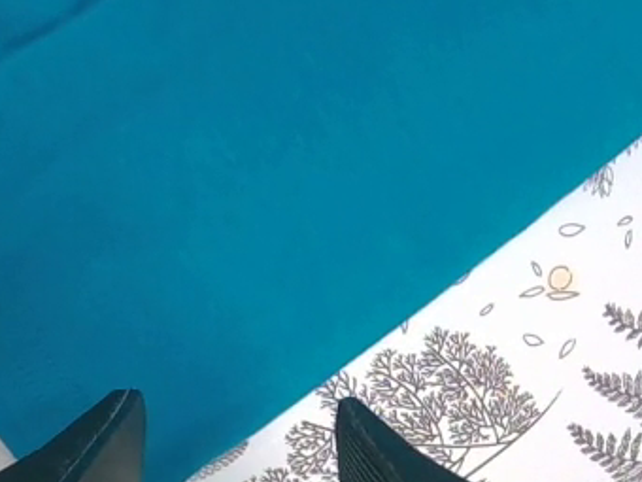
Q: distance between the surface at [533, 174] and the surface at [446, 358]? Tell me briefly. Roughly 5.6 cm.
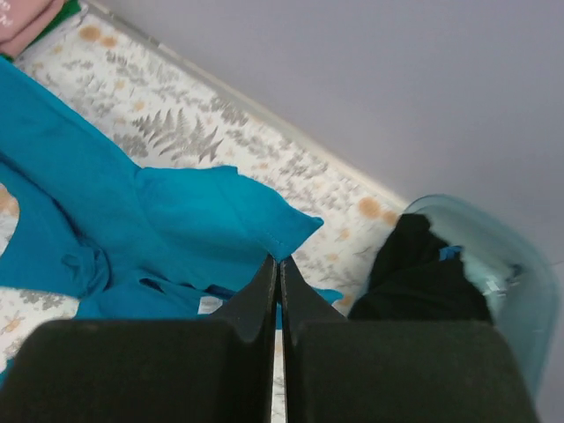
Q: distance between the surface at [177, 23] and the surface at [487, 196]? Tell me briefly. Roughly 58.6 cm.
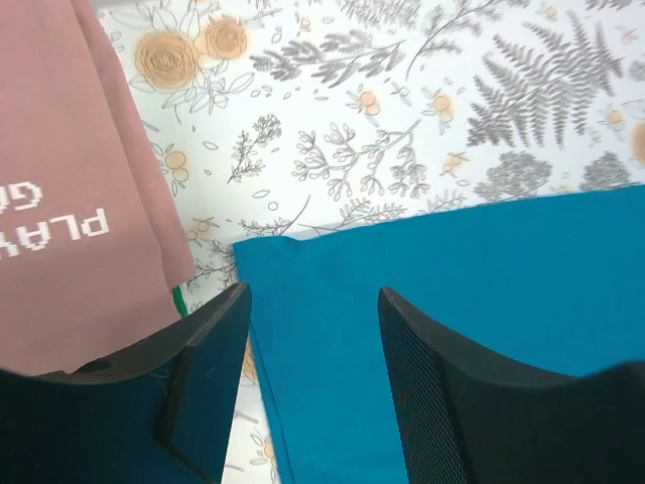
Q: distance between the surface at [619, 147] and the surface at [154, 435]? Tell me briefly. Roughly 39.4 cm.
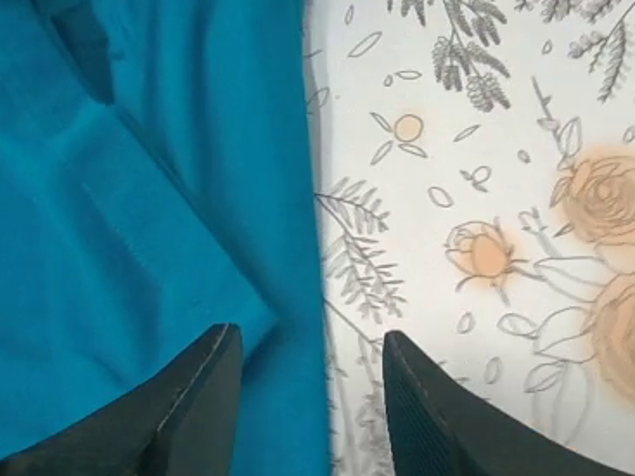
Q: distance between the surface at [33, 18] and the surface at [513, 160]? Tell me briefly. Roughly 16.4 cm.
